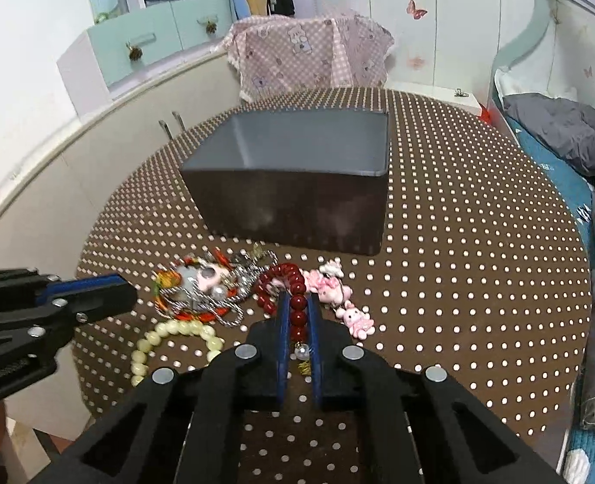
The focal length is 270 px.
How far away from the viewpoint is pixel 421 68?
1226mm

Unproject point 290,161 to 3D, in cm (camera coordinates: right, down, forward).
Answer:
(-0.4, -4.6, 15.0)

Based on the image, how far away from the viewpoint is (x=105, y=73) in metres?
0.556

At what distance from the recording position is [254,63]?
0.943m

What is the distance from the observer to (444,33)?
39.03 inches

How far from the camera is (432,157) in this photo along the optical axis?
0.250m

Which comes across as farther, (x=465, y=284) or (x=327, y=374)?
(x=465, y=284)

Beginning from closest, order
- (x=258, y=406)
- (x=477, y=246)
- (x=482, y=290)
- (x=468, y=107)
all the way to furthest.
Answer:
(x=258, y=406) < (x=482, y=290) < (x=477, y=246) < (x=468, y=107)

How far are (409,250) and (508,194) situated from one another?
0.137 meters

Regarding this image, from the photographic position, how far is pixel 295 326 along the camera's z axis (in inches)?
4.59

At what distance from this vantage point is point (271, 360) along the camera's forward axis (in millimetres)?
79

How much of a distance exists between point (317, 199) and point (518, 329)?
0.515 feet

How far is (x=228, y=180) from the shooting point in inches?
6.45

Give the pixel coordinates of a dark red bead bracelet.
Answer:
(295,294)

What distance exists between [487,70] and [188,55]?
1.575 metres

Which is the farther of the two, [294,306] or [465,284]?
[465,284]

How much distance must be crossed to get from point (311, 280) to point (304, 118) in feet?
0.402

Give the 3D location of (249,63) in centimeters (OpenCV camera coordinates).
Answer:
(-20.3, -75.1, 93.9)
